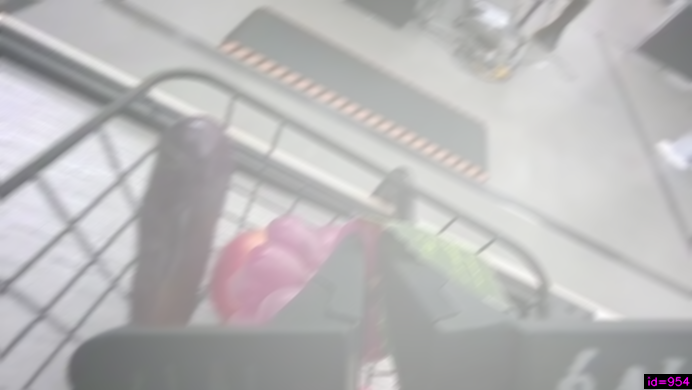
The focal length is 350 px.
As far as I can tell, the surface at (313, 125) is 1.6 m from the camera.
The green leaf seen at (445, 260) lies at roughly 0.1 m from the camera.
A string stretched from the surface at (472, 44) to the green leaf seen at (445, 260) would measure 2.9 m.
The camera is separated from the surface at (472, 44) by 2.6 m.
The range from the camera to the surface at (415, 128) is 1.8 m.
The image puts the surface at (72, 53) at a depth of 0.3 m.
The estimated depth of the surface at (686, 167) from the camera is 2.8 m.
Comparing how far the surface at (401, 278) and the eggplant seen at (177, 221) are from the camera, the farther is the eggplant seen at (177, 221).
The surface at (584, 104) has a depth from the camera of 2.8 m.
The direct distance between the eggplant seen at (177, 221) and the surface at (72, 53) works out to 0.2 m.
